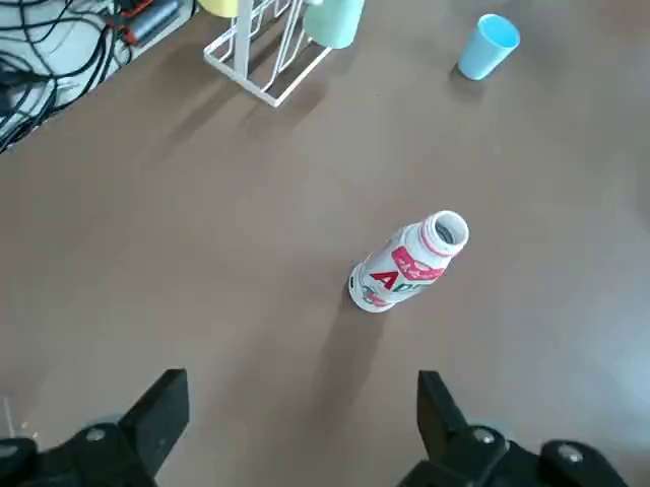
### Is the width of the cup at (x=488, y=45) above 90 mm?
No.

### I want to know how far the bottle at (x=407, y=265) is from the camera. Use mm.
372 mm.

